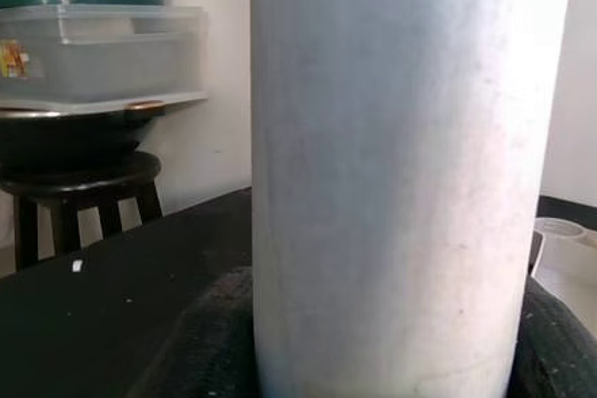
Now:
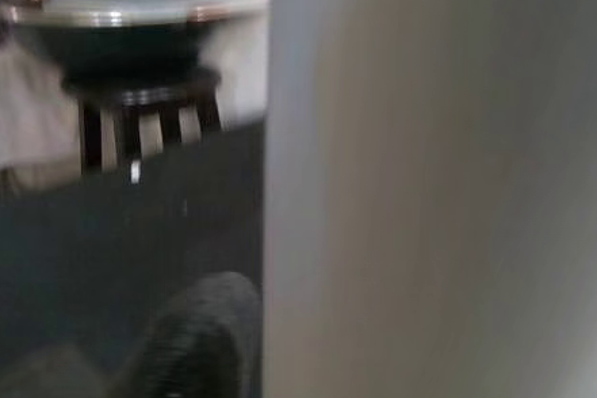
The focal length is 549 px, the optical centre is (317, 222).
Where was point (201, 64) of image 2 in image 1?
[138, 154]
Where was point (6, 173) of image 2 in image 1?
out of view
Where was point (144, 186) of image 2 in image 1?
[85, 278]
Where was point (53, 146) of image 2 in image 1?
out of view
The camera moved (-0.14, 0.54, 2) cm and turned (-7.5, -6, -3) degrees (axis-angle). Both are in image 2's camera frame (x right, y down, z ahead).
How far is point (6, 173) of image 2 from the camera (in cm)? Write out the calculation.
In image 1: out of view, so can't triangulate
Estimated depth: about 75.6 cm
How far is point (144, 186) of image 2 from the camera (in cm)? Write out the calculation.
In image 1: (85, 278)
Lens distortion: small
Corrected for the turn = (85, 278) rotated by (7.5, 6, 3) degrees = (150, 195)
Disparity in y = 195 - 186 = 9 px, too small to triangulate
Estimated depth: about 39.5 cm
